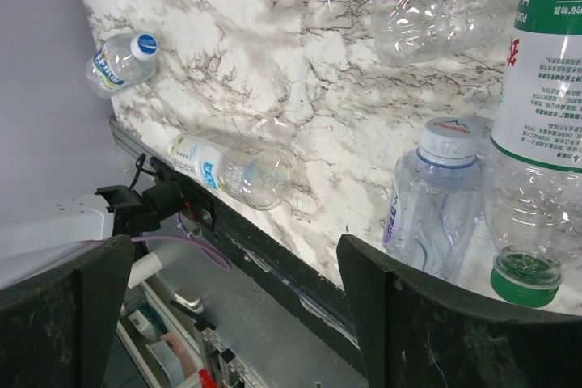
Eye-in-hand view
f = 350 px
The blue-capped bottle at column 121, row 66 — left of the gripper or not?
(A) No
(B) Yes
B
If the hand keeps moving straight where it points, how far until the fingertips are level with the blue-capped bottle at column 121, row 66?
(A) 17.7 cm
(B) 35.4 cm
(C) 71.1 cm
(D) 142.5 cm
B
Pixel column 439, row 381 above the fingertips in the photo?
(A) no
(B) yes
A
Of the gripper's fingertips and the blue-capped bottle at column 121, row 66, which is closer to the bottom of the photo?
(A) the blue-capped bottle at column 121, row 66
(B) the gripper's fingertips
B
